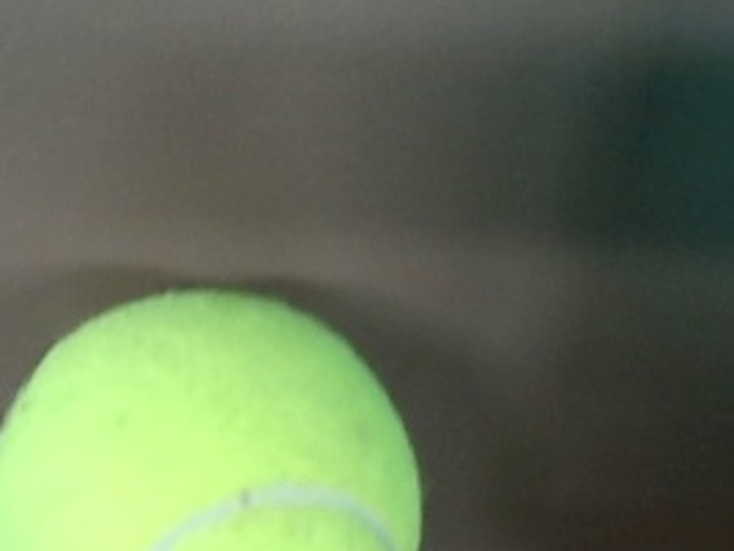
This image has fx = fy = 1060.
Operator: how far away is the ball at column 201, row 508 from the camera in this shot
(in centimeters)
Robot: ~13.9 cm
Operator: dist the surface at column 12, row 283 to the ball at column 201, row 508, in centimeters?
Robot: ~6.1 cm
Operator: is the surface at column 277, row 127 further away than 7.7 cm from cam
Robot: yes
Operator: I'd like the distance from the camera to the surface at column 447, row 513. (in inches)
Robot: ~8.1 in
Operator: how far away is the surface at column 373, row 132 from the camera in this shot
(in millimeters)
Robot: ~175 mm
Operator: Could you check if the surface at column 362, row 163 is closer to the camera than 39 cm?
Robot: yes
